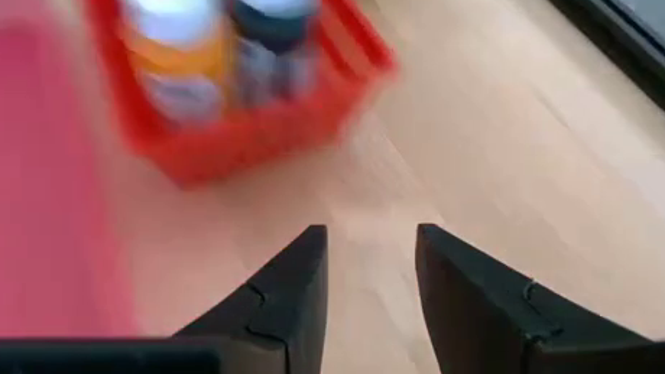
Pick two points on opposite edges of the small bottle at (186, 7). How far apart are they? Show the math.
Actual size ≈ 3.4 cm
Opposite edges: (123, 20), (222, 0)
Size in the image = √((222 - 123)² + (20 - 0)²) = 101 px
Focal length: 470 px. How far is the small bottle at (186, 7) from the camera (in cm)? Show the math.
Depth = focal length × actual size / size in the image = 470 × 3.4 / 101 = 15.8 cm
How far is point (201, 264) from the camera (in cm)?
20.3
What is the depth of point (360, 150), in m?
0.241
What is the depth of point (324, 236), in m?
0.097
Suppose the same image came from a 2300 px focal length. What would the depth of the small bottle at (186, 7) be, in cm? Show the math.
Depth = focal length × actual size / size in the image = 2300 × 3.4 / 101 = 77.4 cm
